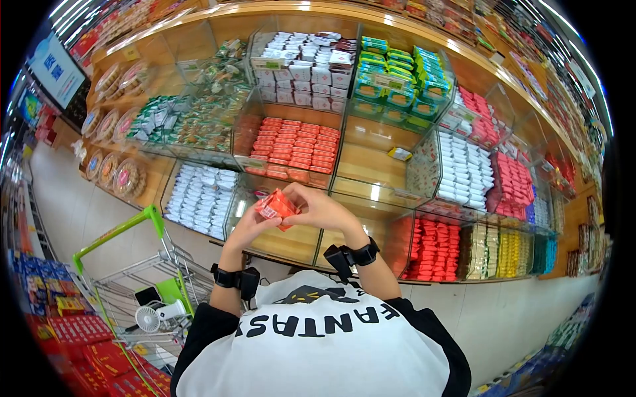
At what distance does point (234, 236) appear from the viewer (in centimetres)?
35.0

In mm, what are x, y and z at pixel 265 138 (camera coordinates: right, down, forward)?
(-146, -174, 684)

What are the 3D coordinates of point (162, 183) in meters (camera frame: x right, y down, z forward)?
(-0.753, -0.026, 0.856)

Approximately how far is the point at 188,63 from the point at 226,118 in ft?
0.889

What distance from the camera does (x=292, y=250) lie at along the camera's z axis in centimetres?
76.1

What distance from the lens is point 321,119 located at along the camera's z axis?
0.712 metres

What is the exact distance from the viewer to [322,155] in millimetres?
666

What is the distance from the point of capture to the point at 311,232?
2.552 feet

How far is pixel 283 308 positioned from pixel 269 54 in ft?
2.067

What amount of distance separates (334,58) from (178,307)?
0.930 m

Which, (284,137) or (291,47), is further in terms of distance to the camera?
(284,137)

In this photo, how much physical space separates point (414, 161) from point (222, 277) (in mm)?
702

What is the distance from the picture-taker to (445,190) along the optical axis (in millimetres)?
485

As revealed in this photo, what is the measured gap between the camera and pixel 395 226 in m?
0.729

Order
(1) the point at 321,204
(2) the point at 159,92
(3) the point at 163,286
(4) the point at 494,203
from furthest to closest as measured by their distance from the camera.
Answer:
(2) the point at 159,92 → (3) the point at 163,286 → (4) the point at 494,203 → (1) the point at 321,204

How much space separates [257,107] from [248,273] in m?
0.519

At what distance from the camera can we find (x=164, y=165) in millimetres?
881

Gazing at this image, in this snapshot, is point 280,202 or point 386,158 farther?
point 386,158

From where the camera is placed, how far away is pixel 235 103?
21.75 inches

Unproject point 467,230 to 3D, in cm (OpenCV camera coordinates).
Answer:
(63.3, 16.4, 61.0)

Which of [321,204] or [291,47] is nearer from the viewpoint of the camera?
[321,204]

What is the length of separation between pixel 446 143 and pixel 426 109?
131 millimetres

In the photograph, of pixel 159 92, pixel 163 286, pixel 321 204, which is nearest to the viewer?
pixel 321 204
